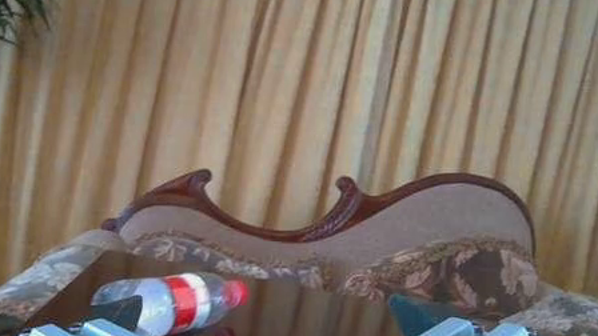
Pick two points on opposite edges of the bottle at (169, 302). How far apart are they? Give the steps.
Actual span: about 5.7 cm
Opposite edges: (167, 276), (172, 332)
Apparent span = sqrt((172 - 167)^2 + (332 - 276)^2) = 56 px
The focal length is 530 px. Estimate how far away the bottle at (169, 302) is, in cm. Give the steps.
Distance from the camera = focal length * actual span / apparent span = 530 * 5.7 / 56 = 53.9 cm
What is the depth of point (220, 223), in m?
2.023
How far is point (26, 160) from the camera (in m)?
2.470
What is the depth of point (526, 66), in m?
2.600
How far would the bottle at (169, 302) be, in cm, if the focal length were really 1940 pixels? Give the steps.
Distance from the camera = focal length * actual span / apparent span = 1940 * 5.7 / 56 = 197.5 cm
